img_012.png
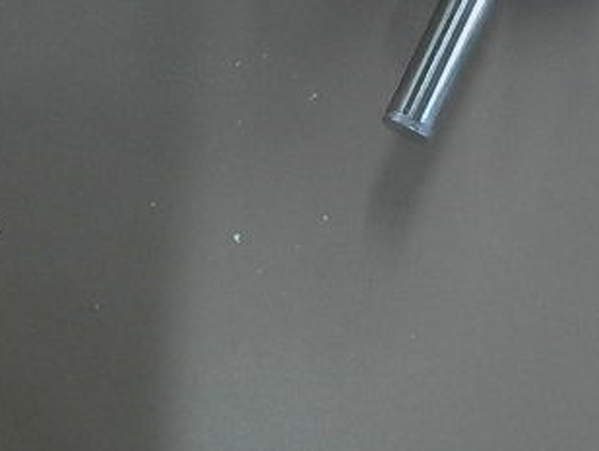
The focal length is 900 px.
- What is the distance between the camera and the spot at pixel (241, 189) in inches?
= 15
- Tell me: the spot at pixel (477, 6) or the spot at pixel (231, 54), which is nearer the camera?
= spot at pixel (477, 6)
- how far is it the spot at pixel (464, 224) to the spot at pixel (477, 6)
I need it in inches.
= 4
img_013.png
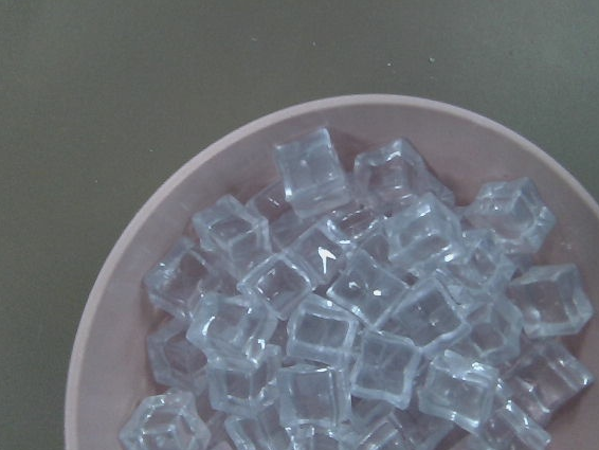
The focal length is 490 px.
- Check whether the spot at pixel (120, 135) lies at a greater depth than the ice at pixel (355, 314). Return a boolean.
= true
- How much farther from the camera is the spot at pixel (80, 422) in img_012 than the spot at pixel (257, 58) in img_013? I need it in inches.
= 4
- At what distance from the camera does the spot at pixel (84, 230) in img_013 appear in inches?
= 10
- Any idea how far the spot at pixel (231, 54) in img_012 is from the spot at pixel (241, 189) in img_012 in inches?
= 2
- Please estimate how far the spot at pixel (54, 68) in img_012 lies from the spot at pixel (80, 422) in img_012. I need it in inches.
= 6
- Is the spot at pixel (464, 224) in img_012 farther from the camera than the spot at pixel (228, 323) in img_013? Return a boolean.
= true
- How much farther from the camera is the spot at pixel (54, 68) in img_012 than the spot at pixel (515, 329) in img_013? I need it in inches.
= 7
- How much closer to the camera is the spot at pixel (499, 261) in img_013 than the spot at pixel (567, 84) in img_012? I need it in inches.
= 7
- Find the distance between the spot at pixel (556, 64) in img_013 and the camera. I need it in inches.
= 11
